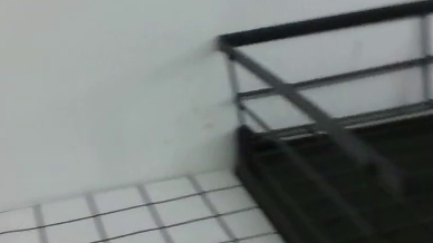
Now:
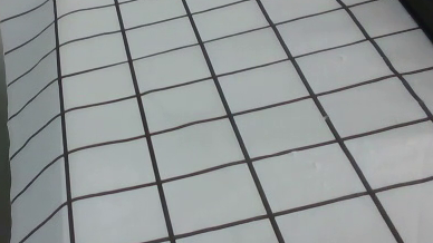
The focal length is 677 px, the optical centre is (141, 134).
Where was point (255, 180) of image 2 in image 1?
out of view
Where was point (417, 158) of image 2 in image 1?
out of view
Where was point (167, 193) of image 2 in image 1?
out of view
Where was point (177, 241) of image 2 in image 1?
out of view
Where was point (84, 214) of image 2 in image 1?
out of view
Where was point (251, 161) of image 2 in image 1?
out of view
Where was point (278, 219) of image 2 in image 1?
out of view
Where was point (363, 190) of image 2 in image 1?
out of view
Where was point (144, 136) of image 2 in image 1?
out of view
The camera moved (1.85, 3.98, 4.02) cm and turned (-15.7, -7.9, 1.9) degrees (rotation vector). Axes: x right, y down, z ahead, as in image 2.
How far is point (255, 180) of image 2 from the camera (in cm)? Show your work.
In image 1: out of view, so can't triangulate
Depth ≈ 33.4 cm
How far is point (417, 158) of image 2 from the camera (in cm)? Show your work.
In image 1: out of view, so can't triangulate
Depth ≈ 32.7 cm
